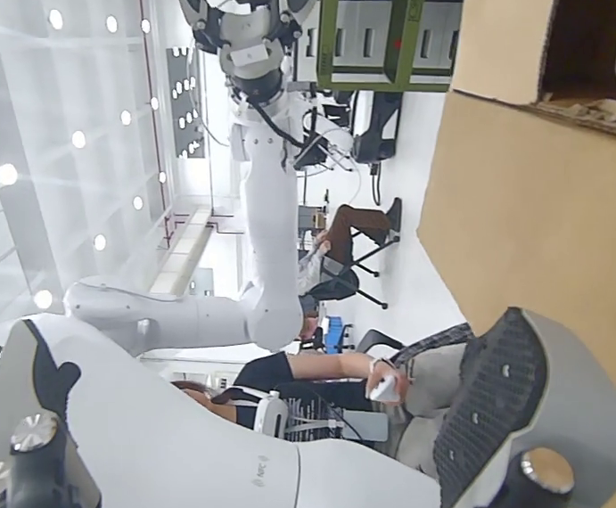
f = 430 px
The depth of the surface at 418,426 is 39.0 inches.
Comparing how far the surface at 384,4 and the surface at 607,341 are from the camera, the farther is the surface at 384,4.
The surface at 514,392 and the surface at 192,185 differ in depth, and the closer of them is the surface at 514,392.
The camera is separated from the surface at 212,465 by 15.8 inches.
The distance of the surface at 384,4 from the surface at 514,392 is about 82.1 inches.
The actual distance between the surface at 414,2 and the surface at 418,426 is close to 59.1 inches.
